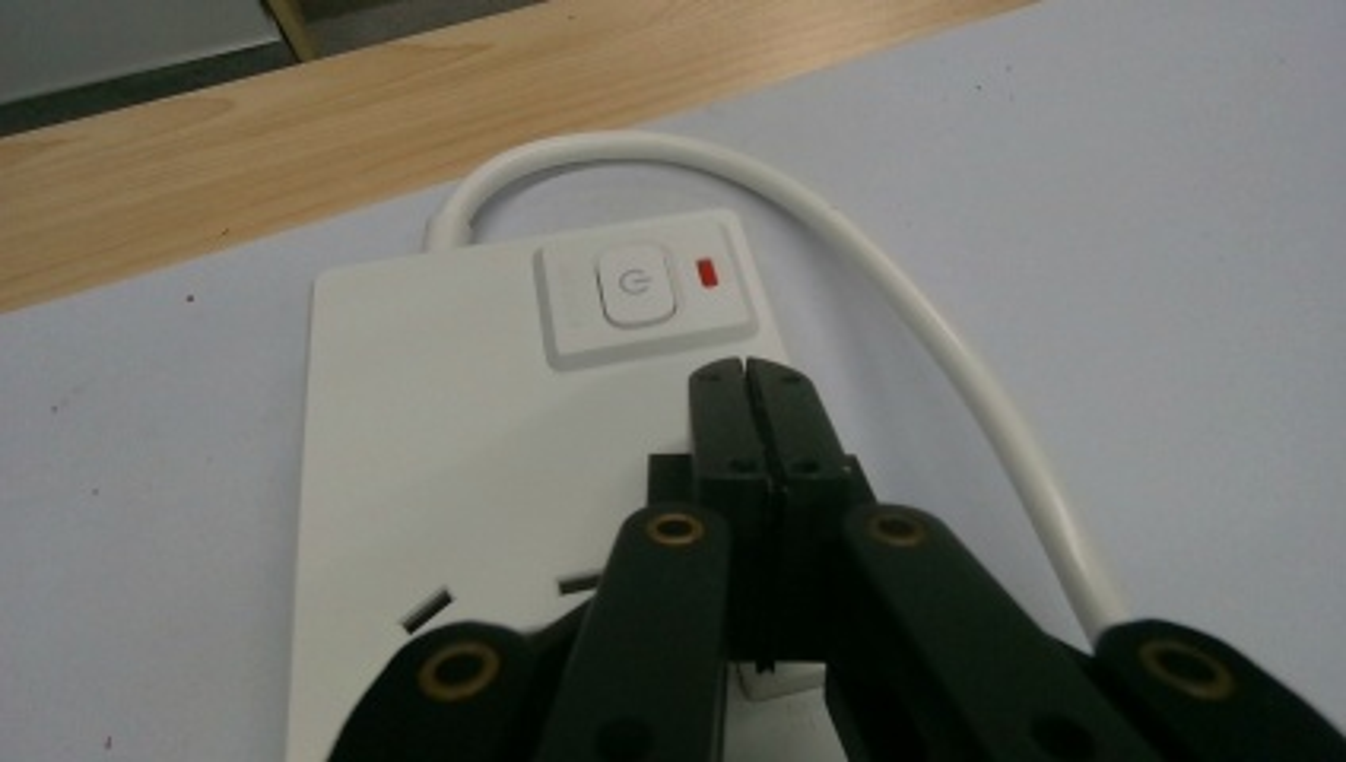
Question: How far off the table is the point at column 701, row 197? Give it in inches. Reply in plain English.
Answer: It's 0.0 in up.

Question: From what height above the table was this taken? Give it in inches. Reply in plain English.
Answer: The camera is at 5.2 in.

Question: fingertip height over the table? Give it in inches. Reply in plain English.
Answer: I'd estimate 1.1 in.

